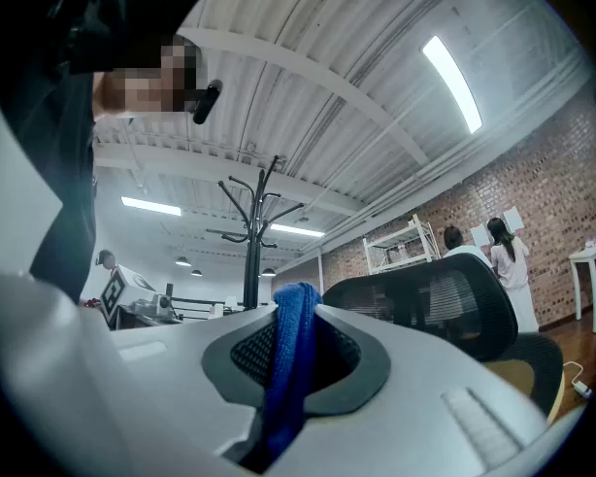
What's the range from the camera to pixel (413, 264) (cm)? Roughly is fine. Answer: 214 cm
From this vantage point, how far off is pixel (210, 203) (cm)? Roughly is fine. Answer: 294 cm
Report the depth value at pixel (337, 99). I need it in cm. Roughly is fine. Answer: 121 cm
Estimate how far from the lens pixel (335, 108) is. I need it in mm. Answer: 1314 mm
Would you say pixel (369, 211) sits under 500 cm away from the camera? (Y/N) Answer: Y
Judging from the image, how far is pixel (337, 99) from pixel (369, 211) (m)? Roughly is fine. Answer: 2.14 m
